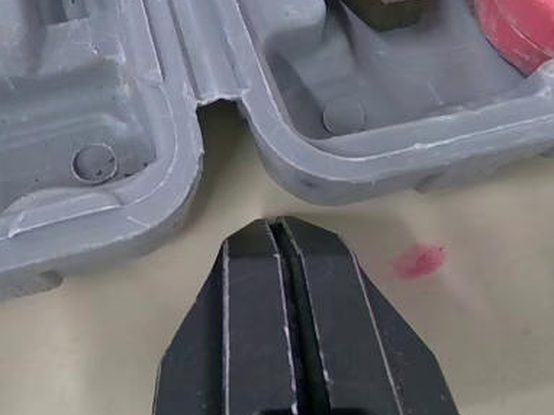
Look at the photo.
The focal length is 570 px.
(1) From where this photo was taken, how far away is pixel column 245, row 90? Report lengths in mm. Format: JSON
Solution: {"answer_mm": 92}
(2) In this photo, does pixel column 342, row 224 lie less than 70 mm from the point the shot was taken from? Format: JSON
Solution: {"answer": false}
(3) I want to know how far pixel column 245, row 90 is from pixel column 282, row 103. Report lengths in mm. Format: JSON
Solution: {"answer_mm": 7}
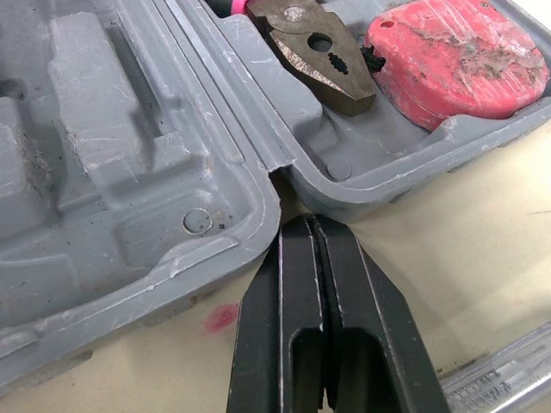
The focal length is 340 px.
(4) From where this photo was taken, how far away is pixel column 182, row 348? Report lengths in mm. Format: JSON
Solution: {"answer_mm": 84}
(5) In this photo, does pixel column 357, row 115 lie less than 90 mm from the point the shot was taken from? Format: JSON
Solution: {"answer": false}
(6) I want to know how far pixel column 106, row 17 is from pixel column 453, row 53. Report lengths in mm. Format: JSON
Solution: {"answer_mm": 130}
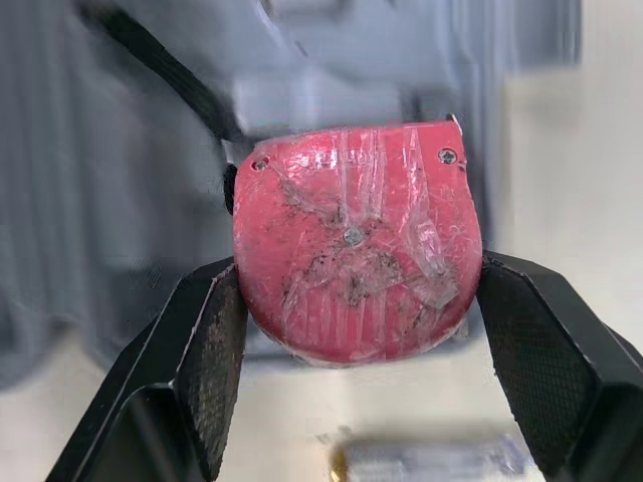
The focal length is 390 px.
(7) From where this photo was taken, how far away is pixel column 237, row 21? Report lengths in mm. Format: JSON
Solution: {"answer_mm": 108}
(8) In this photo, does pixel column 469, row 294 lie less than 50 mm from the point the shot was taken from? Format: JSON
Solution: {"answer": false}
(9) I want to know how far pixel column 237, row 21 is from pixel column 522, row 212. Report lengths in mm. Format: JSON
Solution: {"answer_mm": 103}
